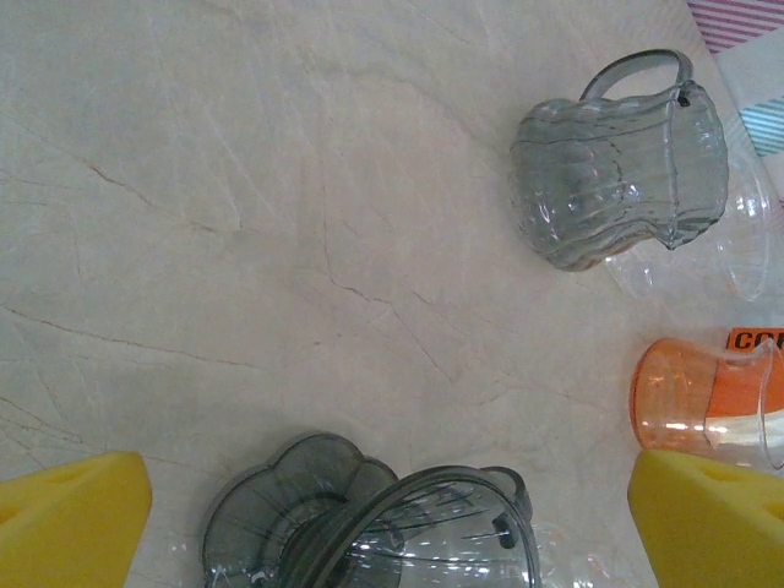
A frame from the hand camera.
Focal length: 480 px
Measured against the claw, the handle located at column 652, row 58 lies right.
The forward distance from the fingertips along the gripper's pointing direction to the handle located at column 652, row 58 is 10.0 in.
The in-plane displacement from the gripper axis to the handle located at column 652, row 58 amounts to 6.4 in right and 3.0 in up.
